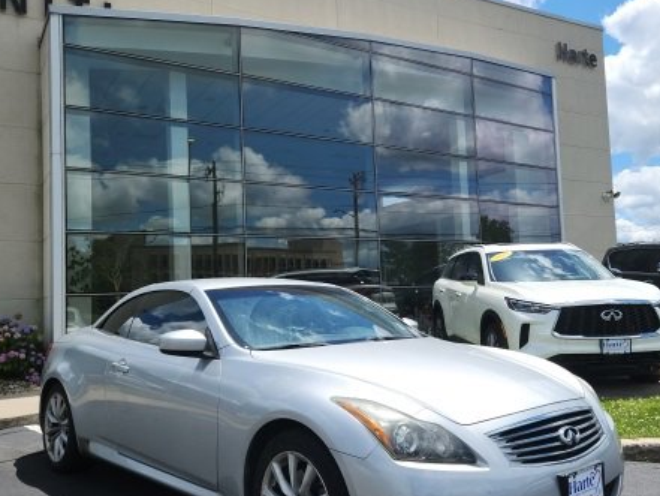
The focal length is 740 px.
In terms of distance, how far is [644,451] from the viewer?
5612 millimetres

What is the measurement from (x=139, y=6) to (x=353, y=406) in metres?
13.3

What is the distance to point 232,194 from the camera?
14.0 m

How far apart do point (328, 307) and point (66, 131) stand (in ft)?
29.9

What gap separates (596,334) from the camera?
314 inches

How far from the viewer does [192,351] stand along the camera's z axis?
13.7 ft

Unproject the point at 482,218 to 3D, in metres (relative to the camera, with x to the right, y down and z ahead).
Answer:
(3.75, -0.74, 18.08)

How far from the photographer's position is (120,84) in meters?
13.1

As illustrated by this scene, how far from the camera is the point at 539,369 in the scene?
4091mm

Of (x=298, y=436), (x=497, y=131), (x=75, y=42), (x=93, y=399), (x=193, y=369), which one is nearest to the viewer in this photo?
(x=298, y=436)

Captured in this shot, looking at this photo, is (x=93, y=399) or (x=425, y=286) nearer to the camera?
(x=93, y=399)

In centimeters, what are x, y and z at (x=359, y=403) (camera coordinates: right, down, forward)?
(13, 70, 331)

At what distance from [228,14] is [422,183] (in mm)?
5704

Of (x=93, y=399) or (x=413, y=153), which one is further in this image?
(x=413, y=153)

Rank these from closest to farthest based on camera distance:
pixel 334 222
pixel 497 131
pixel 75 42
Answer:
pixel 75 42, pixel 334 222, pixel 497 131

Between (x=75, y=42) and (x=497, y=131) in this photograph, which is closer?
(x=75, y=42)

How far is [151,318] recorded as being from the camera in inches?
201

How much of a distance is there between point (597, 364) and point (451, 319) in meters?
2.78

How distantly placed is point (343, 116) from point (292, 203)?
2431 millimetres

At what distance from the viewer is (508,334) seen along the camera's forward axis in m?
8.36

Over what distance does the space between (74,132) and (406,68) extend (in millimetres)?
7762

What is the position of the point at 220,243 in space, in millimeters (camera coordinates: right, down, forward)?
(-2026, -85, 13694)

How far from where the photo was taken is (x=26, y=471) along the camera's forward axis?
235 inches
